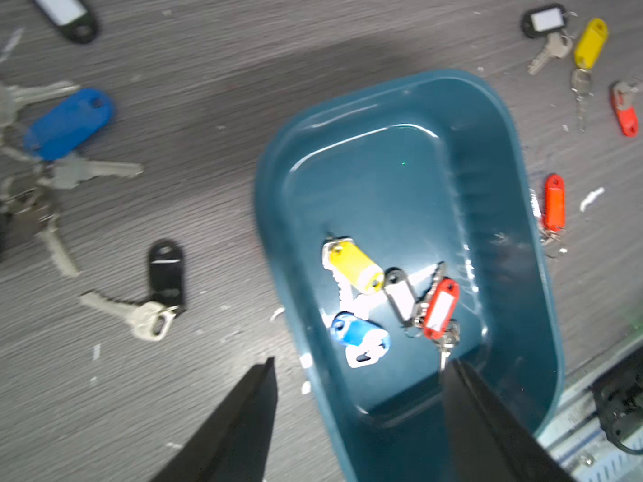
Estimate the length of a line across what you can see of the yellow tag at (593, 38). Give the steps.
Actual size ≈ 5.0 cm
Edge pixels: (579, 67), (603, 20)
Size in the image = √((603 - 579)² + (67 - 20)²) = 53 px
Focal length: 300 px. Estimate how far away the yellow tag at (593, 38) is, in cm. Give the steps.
Depth = focal length × actual size / size in the image = 300 × 5.0 / 53 = 28.3 cm
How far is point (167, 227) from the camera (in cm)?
19.7
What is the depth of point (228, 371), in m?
0.214
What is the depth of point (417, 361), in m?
0.251
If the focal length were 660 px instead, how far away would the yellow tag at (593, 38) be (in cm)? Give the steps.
Depth = focal length × actual size / size in the image = 660 × 5.0 / 53 = 62.3 cm
